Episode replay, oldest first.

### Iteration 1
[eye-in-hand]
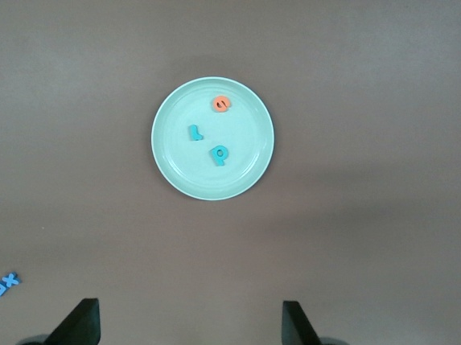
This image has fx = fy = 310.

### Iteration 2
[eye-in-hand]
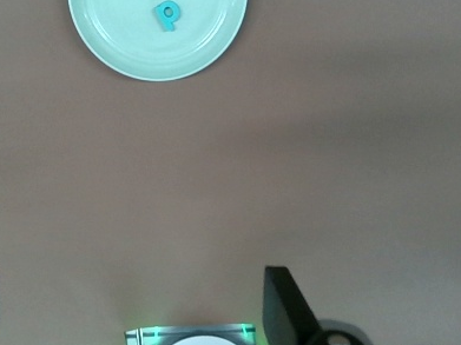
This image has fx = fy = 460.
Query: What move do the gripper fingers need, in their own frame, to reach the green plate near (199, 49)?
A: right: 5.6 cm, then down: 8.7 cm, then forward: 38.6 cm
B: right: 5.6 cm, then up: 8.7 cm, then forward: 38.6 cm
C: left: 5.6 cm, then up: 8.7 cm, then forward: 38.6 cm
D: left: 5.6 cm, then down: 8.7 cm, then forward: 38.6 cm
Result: B: right: 5.6 cm, then up: 8.7 cm, then forward: 38.6 cm
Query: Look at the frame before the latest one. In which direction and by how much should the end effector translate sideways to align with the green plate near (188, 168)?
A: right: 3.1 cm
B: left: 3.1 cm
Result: B: left: 3.1 cm
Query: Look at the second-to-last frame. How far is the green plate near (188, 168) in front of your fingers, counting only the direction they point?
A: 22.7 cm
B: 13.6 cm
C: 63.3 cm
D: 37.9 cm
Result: D: 37.9 cm
